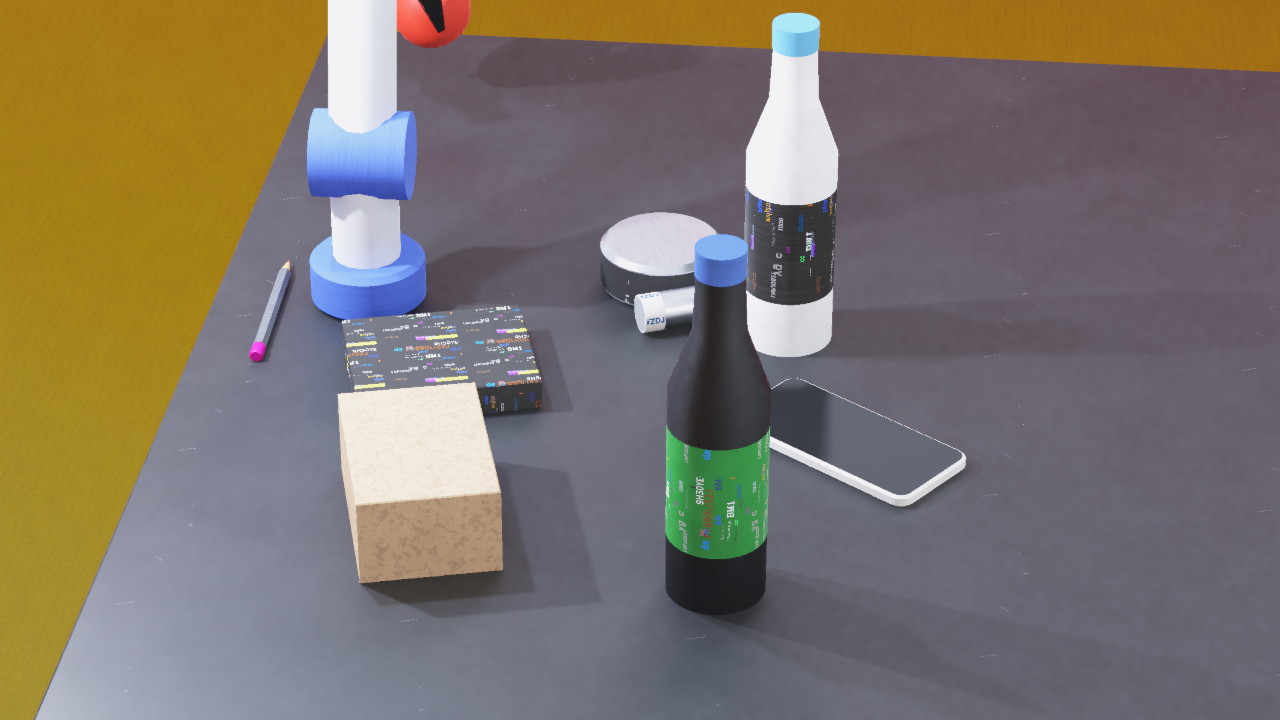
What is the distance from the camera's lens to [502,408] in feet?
6.844

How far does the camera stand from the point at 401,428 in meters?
1.964

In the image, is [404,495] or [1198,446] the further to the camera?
[1198,446]

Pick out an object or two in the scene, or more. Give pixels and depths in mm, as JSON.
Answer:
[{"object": "phone", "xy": [858, 444], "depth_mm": 2040}, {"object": "bottle", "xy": [717, 444], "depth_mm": 1834}]

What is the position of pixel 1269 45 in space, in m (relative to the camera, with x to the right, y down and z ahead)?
(0.917, -0.458, 4.691)

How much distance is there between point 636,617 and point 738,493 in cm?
10.3

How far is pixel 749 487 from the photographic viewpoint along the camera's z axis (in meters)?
1.856

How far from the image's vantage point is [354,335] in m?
2.130

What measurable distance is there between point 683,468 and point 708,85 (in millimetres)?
704

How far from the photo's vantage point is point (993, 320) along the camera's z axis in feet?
7.186

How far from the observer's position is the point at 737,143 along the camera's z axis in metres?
2.415

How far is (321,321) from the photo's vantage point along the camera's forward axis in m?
2.187

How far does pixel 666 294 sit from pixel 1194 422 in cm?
36.2

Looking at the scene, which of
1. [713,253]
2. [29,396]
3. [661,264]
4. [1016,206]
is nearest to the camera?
[713,253]

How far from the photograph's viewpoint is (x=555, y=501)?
199.8 cm

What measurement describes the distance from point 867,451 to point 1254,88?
630 millimetres

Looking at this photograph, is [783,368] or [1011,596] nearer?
[1011,596]

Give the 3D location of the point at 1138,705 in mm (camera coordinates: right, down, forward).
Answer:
(282, 196, 1821)
